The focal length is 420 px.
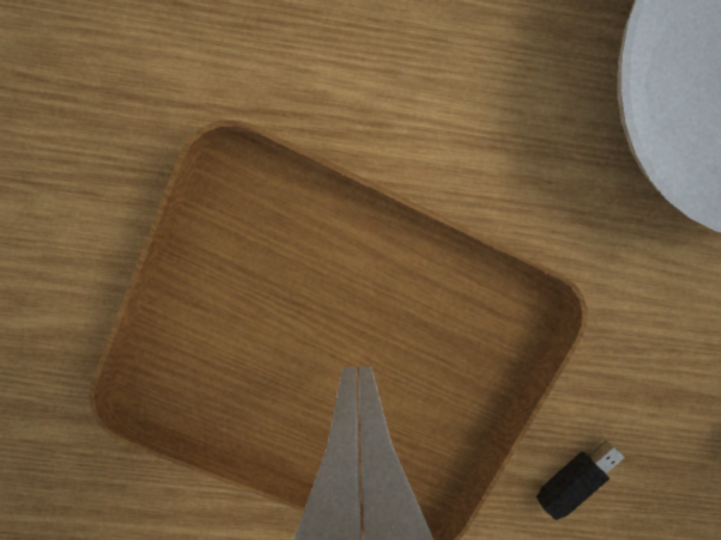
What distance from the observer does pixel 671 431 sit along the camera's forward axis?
0.683 feet

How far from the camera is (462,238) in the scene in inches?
7.21

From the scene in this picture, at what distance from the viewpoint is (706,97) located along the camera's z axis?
0.571ft

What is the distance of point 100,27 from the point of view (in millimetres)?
165

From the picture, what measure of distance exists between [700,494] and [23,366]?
1.094 ft

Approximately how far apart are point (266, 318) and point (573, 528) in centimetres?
19.0

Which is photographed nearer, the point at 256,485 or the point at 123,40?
the point at 123,40

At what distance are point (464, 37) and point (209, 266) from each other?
0.463 feet

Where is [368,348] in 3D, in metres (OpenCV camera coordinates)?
(0.003, 0.035, 0.191)

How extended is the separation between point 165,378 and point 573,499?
0.198 m

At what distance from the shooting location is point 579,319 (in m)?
0.176

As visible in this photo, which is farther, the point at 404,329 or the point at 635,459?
the point at 635,459

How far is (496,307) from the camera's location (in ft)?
0.622

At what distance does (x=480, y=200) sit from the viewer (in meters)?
0.183

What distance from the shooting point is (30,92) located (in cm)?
16.9

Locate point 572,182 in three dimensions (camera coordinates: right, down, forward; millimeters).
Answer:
(91, -38, 183)
